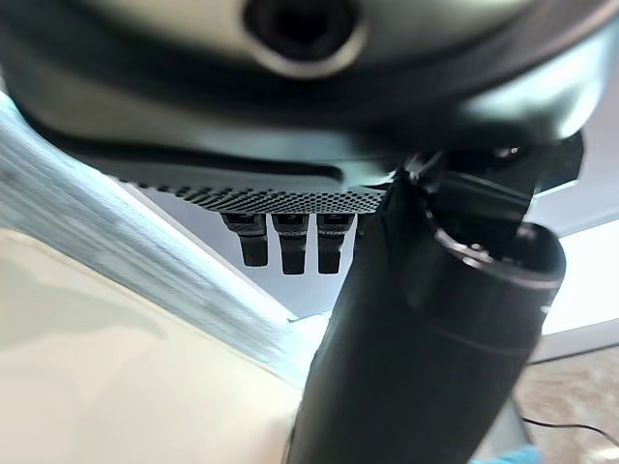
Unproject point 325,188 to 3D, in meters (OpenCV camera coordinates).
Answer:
(0.001, -0.013, 0.070)

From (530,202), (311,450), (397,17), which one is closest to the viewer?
(397,17)

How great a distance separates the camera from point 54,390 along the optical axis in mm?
174

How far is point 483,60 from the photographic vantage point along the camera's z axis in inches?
1.67

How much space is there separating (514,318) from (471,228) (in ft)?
0.065

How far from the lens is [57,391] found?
175mm

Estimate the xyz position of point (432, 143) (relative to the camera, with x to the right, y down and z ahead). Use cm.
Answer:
(2.0, -1.8, 5.4)

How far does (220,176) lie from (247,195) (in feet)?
0.058

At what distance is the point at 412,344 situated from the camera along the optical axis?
0.063 m

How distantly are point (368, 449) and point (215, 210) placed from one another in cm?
8.1

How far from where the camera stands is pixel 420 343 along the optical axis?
0.203 ft

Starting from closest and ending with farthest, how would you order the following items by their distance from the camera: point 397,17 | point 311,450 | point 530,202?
point 397,17, point 530,202, point 311,450

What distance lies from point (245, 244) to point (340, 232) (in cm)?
5.1

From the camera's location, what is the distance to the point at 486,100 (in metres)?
0.046

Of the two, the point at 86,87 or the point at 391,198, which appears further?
the point at 391,198

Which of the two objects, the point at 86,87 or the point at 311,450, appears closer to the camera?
the point at 86,87

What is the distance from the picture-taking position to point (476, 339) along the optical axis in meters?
0.059

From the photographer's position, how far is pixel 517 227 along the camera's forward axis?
6.4 cm

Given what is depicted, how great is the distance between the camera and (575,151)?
63mm

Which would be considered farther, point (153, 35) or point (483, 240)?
point (483, 240)

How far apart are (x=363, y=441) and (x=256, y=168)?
0.236ft

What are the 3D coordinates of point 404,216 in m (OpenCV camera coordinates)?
(0.018, -0.006, 0.065)

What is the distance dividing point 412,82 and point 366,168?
21 millimetres
